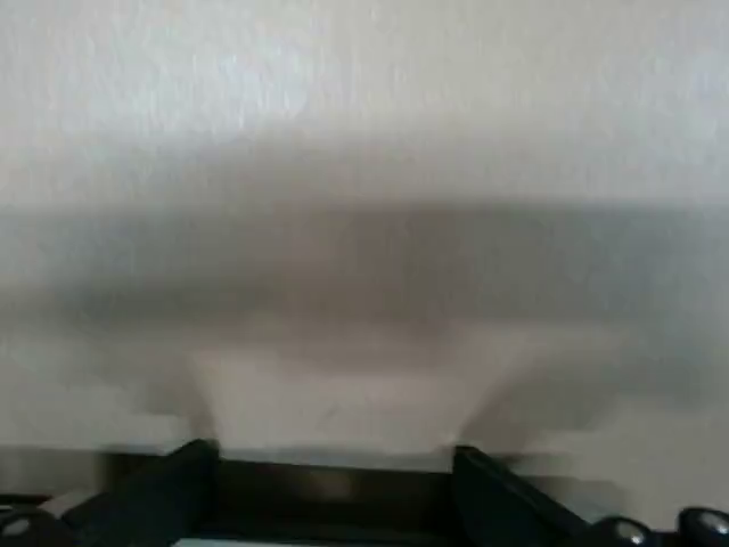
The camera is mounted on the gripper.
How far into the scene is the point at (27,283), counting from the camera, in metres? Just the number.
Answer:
0.12
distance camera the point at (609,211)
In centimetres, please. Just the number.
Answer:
11
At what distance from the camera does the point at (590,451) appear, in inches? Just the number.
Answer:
5
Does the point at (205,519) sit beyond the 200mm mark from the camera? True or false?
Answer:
false
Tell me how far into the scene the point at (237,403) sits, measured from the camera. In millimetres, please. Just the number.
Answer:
123
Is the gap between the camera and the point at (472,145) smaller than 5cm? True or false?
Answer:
false
